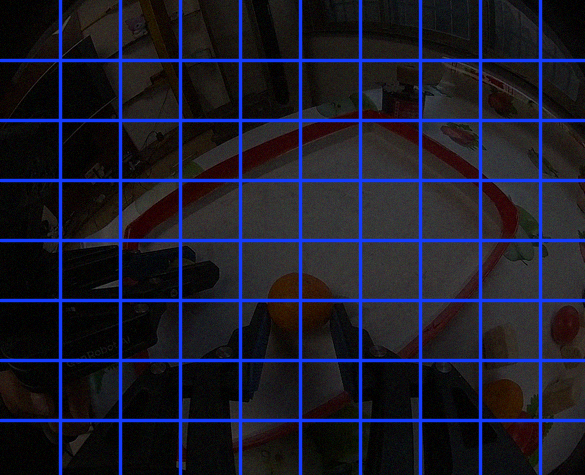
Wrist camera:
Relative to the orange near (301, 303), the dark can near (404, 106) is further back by 102 millimeters.
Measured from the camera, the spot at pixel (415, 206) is 168 millimeters away.
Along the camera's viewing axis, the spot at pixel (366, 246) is 155 millimeters out.
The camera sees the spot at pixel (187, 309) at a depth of 149 millimeters.
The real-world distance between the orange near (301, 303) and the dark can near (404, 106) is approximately 258 millimeters.
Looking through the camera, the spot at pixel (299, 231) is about 171 millimeters away.
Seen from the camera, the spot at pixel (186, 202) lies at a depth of 194 millimeters.
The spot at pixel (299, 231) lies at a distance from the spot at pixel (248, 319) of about 75 millimeters.
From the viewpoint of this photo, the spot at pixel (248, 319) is 139 millimeters away.
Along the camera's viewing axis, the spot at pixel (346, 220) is 170 millimeters out.
